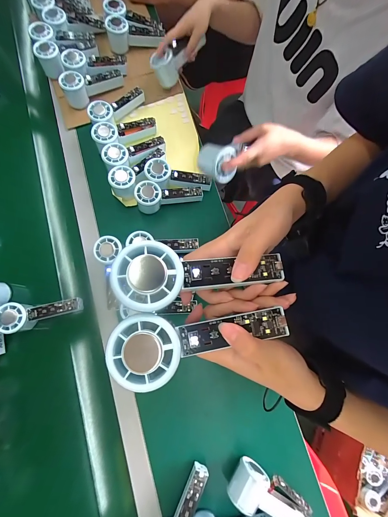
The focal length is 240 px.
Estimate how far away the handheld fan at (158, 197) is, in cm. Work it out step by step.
Edge pixels: (137, 204), (200, 187)
Actual size ≈ 15.0 cm
Size in pixels = √((200 - 137)² + (204 - 187)²) = 65 px
Distance = focal length · actual size / size in pixels = 240 · 15.0 / 65 = 55.4 cm
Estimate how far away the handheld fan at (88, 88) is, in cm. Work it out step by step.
Edge pixels: (58, 82), (123, 82)
Actual size ≈ 16.4 cm
Size in pixels = 123 - 58 = 65 px
Distance = focal length · actual size / size in pixels = 240 · 16.4 / 65 = 60.6 cm
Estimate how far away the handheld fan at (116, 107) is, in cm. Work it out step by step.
Edge pixels: (87, 115), (144, 97)
Actual size ≈ 14.6 cm
Size in pixels = √((144 - 87)² + (115 - 97)²) = 60 px
Distance = focal length · actual size / size in pixels = 240 · 14.6 / 60 = 58.4 cm
